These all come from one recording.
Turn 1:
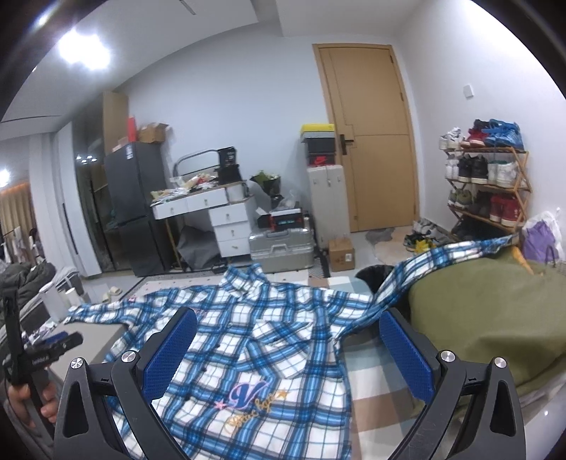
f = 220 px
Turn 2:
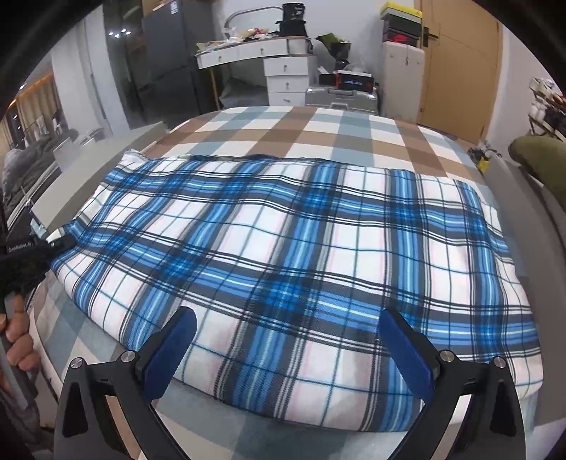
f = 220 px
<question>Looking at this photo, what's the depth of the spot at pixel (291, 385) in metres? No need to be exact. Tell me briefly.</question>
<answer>About 0.1 m.</answer>
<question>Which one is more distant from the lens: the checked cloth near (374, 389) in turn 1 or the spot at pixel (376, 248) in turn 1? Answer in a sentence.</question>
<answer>The more distant is the spot at pixel (376, 248) in turn 1.</answer>
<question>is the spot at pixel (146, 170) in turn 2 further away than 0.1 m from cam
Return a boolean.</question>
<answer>True</answer>
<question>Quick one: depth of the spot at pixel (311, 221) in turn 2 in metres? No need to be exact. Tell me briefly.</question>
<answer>Estimated at 0.2 m.</answer>
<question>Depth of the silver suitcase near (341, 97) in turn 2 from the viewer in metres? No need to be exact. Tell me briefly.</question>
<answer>Depth: 1.1 m.</answer>
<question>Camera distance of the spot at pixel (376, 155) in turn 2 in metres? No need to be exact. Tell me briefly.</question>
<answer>Maybe 0.3 m.</answer>
